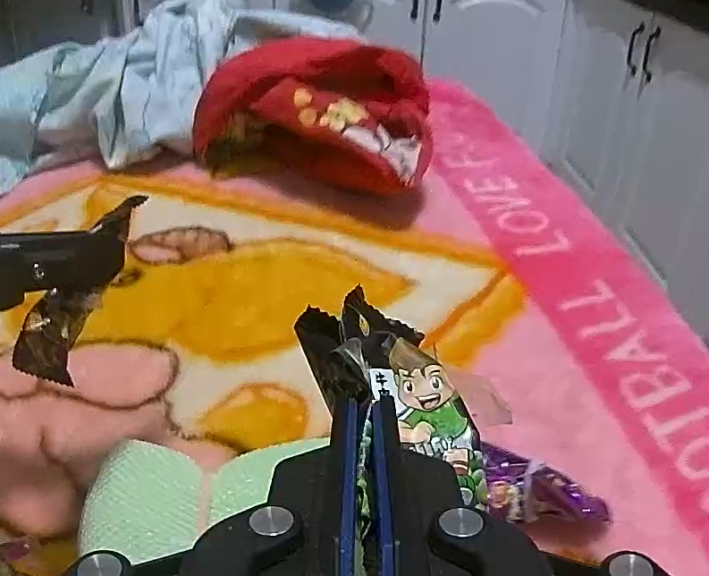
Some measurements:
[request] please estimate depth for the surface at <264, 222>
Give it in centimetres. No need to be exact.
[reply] 43 centimetres
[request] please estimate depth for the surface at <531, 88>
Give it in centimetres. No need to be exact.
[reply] 148 centimetres
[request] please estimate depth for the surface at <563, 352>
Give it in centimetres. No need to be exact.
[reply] 33 centimetres
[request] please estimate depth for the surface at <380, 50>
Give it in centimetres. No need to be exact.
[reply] 45 centimetres
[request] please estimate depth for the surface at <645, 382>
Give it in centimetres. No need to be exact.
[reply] 31 centimetres
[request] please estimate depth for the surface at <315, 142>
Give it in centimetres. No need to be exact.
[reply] 47 centimetres
